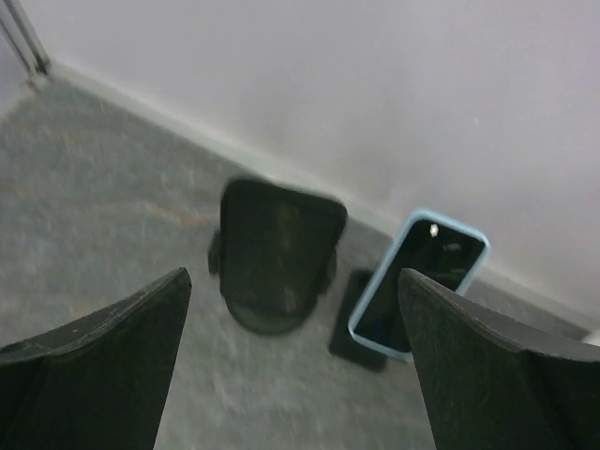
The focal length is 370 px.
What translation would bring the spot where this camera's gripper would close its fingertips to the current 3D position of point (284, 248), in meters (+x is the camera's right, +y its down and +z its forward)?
(-0.007, -0.006, 0.091)

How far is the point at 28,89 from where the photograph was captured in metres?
0.534

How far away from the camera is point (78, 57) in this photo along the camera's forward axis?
1.758 feet

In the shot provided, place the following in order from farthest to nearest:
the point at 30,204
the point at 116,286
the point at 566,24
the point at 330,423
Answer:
the point at 30,204 > the point at 116,286 > the point at 330,423 > the point at 566,24

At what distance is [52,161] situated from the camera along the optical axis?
48.0 centimetres

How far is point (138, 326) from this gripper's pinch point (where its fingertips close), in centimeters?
6.4

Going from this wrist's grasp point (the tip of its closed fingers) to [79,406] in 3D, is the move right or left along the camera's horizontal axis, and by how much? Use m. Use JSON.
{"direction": "left", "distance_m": 0.043}

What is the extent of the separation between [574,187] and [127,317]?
434 mm

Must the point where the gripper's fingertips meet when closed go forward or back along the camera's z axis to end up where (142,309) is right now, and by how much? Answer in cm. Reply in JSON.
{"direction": "back", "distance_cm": 4.5}

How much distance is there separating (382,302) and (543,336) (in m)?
0.276

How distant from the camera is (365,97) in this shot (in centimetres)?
39.2

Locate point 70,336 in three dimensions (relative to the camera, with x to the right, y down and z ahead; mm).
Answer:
(-52, 25, 83)

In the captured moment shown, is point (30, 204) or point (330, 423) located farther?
point (30, 204)

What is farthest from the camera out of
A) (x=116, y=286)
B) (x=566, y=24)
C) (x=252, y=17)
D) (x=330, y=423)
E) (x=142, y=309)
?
(x=116, y=286)

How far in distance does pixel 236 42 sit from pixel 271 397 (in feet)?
1.279

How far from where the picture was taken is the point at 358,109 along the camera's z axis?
0.407 m

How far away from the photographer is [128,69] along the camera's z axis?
1.679 feet

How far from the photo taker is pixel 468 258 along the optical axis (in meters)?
0.317

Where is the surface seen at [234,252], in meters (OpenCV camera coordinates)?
(-0.044, 0.019, 0.253)

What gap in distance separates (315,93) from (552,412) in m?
0.398

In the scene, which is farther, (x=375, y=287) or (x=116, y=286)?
(x=116, y=286)

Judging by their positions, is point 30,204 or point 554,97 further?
point 30,204

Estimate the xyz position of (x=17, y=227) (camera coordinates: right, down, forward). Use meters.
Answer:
(-0.336, 0.002, 0.434)

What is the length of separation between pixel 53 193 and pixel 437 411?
506mm

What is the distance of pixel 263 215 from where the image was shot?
218 millimetres

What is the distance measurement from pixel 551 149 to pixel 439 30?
16.1 cm

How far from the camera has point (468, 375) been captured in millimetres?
89
